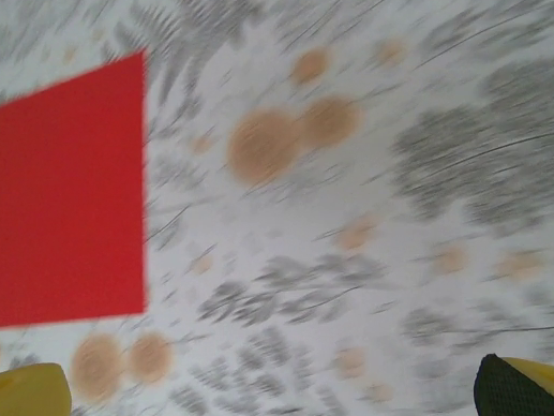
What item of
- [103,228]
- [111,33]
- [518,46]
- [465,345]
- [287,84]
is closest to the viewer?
[465,345]

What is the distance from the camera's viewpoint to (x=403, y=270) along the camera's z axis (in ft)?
0.672

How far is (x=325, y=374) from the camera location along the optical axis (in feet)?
0.678

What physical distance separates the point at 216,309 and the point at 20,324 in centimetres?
15.9

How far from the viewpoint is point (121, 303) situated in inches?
10.30

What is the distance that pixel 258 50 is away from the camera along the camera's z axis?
0.875ft

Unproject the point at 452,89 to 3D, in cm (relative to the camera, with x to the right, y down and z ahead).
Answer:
(9.0, -6.1, 21.6)

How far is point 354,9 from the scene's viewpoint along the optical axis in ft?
0.815

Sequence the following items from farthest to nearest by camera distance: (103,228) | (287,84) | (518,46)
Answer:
1. (103,228)
2. (287,84)
3. (518,46)

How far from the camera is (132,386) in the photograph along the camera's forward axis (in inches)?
9.65

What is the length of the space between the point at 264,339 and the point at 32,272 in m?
0.187

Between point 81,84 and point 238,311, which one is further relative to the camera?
point 81,84

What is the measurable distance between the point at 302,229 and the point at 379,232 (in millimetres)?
41

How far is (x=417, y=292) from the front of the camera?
200mm

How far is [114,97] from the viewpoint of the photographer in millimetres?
306

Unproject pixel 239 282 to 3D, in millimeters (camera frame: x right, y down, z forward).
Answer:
(-21, 42, 235)

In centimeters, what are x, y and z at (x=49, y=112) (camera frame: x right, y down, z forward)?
(-18.0, -7.6, 32.9)

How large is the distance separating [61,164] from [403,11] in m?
0.256

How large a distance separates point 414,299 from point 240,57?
0.594ft

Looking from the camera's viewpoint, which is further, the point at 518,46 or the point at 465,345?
the point at 518,46

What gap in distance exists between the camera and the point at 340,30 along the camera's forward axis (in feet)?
0.815

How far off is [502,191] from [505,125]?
3.3cm

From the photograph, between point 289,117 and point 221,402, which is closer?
point 221,402
